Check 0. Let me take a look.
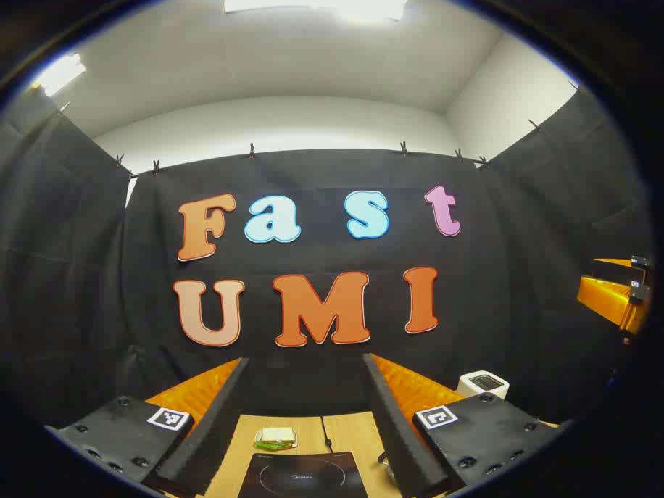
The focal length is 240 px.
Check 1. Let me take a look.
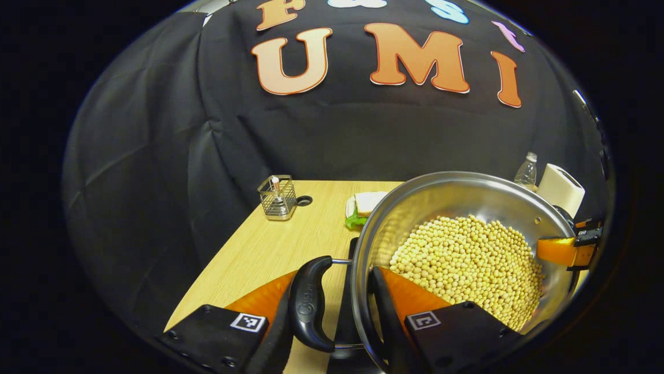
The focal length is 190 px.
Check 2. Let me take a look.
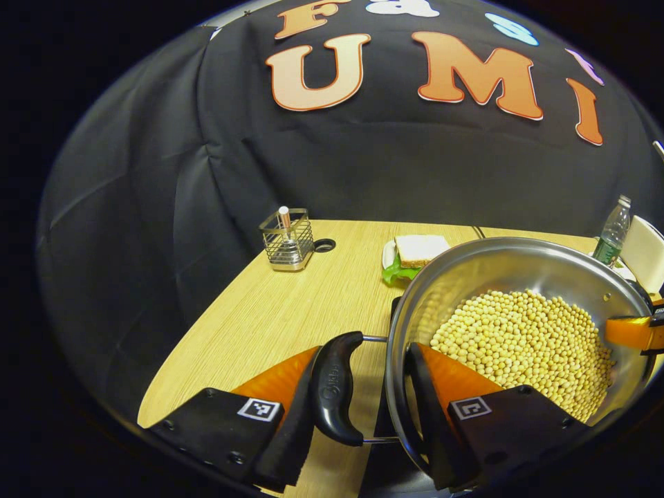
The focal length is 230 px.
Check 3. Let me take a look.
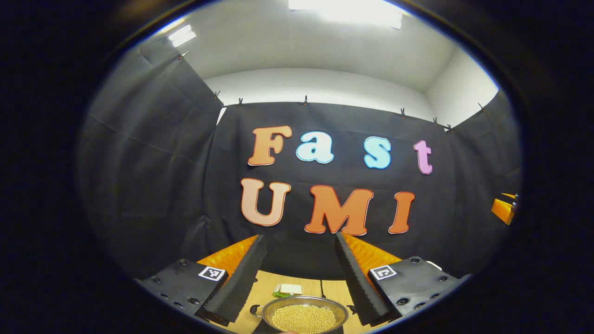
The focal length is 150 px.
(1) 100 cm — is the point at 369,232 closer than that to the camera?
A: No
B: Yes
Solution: B
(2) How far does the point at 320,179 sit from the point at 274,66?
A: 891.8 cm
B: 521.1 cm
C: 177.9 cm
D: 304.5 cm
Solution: D
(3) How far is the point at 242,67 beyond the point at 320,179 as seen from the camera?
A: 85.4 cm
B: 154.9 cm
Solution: B
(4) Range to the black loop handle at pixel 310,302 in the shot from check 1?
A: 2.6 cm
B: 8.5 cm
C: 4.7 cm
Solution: B
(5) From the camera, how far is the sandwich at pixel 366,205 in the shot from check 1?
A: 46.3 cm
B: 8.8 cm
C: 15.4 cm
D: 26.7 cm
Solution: A
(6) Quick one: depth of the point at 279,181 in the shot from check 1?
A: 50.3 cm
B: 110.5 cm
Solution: A
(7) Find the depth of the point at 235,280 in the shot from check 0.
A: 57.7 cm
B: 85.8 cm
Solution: B
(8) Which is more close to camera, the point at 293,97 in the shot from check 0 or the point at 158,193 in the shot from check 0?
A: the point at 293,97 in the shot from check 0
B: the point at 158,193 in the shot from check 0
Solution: B
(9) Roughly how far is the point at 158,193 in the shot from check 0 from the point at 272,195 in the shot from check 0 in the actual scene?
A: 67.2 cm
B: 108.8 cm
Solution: A
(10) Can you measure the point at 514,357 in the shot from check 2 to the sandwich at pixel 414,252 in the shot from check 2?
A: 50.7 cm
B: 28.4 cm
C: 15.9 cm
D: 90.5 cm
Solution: B
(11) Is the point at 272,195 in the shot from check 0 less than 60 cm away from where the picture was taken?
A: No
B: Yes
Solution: A
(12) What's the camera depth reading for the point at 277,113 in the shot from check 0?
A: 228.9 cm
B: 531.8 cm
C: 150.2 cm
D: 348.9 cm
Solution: A
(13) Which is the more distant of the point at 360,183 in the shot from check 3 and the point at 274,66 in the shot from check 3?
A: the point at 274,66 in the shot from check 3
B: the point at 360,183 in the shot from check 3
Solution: A
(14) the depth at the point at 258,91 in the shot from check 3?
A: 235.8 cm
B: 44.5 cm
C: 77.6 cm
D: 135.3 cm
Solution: A
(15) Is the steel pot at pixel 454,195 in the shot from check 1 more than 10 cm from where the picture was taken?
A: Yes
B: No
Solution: A
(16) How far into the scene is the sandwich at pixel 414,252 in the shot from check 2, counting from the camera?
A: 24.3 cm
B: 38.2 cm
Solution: B
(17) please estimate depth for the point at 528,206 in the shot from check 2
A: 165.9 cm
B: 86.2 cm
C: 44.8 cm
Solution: C
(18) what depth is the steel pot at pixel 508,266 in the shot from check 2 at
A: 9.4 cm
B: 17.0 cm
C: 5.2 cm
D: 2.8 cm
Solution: B
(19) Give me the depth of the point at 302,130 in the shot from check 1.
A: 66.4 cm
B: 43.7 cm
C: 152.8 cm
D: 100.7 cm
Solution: A
